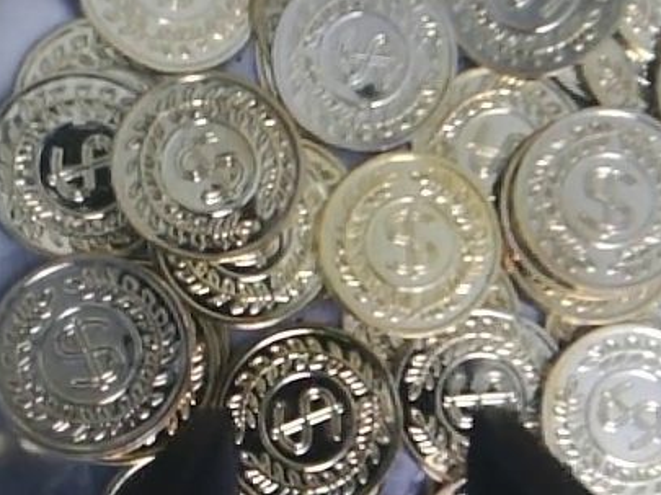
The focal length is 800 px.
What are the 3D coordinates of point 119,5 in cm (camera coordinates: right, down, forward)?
(-3.6, -4.2, 14.0)

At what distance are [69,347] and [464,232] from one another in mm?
73

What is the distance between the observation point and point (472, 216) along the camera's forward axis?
0.490 feet

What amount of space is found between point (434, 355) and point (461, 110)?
4.6 centimetres

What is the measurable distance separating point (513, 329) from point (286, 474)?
49 millimetres

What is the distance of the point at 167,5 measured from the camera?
0.142m

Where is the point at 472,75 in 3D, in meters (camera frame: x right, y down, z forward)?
(0.027, -0.032, 0.150)

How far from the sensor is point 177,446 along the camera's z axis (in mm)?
102

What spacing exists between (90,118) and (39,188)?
15mm

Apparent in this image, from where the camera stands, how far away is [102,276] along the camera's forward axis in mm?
141

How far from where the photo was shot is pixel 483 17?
0.487 ft

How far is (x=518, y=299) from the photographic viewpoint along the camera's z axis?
5.95 inches

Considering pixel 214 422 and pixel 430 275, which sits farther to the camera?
pixel 430 275

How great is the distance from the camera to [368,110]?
0.483 feet

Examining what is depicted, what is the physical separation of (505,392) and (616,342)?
0.023m

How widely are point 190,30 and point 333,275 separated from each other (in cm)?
5.1

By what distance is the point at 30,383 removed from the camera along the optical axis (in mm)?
140

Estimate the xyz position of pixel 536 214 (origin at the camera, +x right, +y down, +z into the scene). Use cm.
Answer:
(3.8, -0.6, 14.9)

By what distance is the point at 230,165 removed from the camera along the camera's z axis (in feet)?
0.472

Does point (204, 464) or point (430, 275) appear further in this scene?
point (430, 275)
